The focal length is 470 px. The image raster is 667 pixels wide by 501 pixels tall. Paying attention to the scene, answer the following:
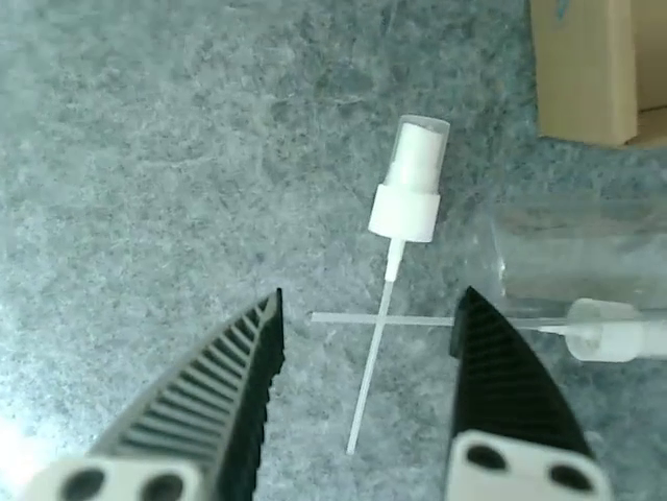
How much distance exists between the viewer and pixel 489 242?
171mm

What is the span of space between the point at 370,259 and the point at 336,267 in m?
0.013

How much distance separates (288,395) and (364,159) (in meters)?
0.099

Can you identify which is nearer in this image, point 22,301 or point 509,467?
point 509,467

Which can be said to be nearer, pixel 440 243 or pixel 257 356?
pixel 257 356

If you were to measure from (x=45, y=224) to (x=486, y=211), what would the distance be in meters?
0.156

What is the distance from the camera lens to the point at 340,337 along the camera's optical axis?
7.21 inches

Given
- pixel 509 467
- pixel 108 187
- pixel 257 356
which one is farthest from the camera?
pixel 108 187

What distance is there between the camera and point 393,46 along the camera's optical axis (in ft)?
0.510

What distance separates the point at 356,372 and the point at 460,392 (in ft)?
0.302

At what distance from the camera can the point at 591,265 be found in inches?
6.65

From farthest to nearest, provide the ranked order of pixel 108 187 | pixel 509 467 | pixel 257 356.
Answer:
pixel 108 187, pixel 257 356, pixel 509 467

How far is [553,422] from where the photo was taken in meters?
0.089

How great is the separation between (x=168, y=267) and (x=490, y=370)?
11.9 cm

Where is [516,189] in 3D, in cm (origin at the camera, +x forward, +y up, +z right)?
(17.0, 2.1, 6.8)

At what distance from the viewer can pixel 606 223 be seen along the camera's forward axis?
0.553ft

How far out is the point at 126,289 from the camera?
179 mm

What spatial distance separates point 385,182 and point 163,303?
95 millimetres

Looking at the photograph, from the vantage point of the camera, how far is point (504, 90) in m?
0.162

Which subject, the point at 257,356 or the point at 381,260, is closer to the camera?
the point at 257,356

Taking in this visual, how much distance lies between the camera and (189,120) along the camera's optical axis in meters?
0.155

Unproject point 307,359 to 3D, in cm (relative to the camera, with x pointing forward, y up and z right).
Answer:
(18.6, -4.3, -0.7)

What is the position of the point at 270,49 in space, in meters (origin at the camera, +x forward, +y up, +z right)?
(0.149, 0.063, -0.017)
